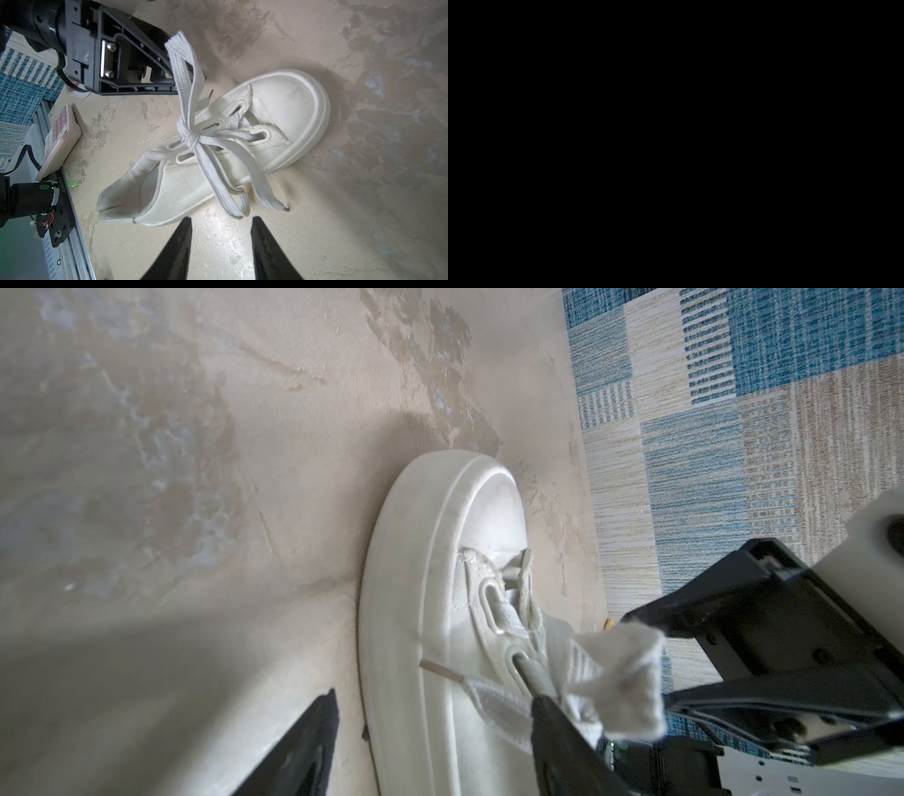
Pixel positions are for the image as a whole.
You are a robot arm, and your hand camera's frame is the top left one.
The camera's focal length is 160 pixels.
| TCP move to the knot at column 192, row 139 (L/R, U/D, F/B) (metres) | 0.02 left, 0.03 up, 0.06 forward |
